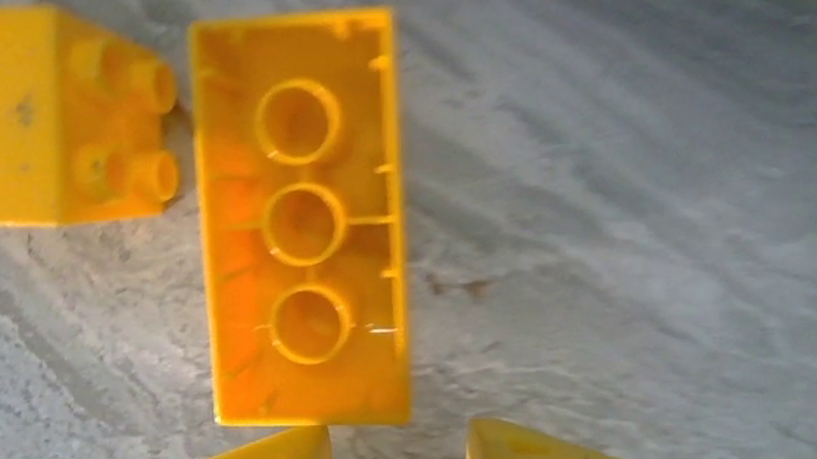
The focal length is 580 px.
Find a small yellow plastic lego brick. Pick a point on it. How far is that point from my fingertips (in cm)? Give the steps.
Where the fingertips would meet: at (400, 450), depth ≈ 9.3 cm
Small yellow plastic lego brick: at (43, 106), depth ≈ 8.2 cm
Forward = object depth − fingertip depth = 8.2 − 9.3 = -1.1 cm
Right of the fingertips ≈ -5.1 cm
Down from the fingertips ≈ -5.4 cm
Total distance = √(forward² + right² + down²) = √((-1.1)² + (-5.1)² + (-5.4)²) = 7.5 cm
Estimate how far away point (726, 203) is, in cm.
10.4
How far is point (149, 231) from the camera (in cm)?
11.5
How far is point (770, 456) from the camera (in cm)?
10.7
